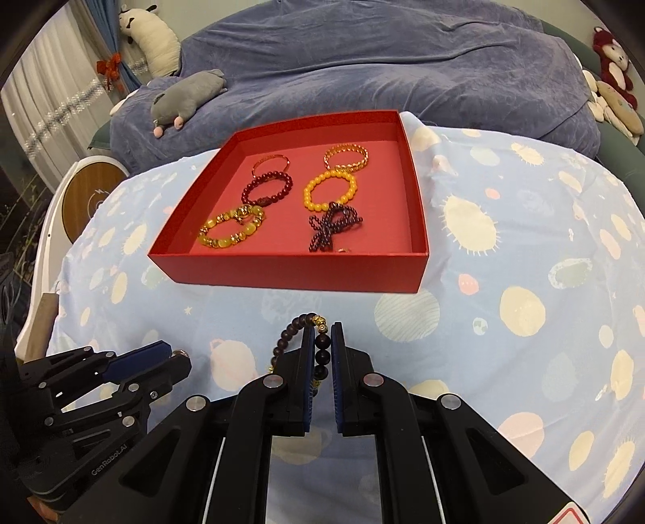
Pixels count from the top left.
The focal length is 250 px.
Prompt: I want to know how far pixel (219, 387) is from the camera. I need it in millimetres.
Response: About 168 millimetres from the camera.

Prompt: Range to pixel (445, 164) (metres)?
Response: Approximately 0.234 metres.

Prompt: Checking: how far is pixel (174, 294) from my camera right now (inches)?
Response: Maybe 8.9 inches.

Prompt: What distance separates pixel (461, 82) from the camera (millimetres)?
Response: It's roughly 574 millimetres from the lens.

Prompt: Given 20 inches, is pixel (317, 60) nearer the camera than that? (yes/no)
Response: no

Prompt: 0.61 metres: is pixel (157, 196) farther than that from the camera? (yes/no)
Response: no

